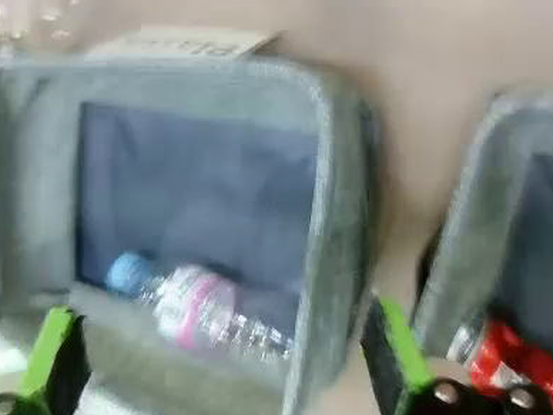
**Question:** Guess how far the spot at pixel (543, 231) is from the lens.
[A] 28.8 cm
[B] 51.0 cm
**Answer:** A

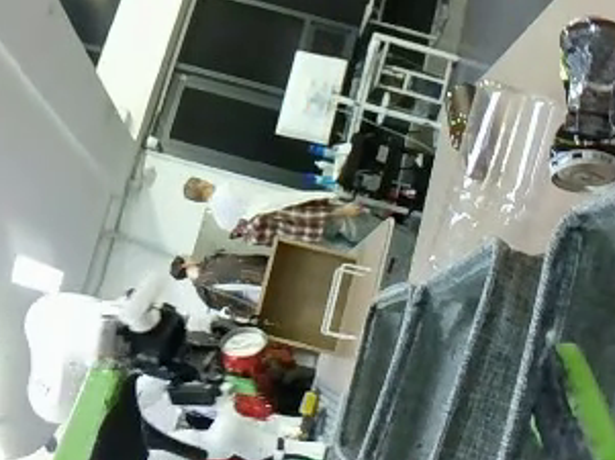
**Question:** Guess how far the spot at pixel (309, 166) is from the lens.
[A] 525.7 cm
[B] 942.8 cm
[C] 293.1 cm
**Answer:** A

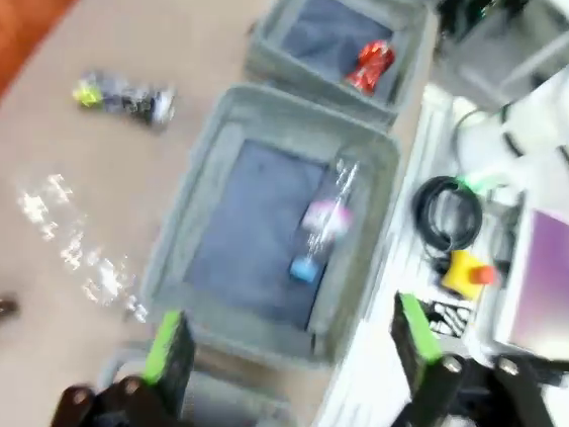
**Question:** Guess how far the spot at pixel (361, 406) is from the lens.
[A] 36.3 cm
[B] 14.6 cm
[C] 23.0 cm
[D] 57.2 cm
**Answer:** D

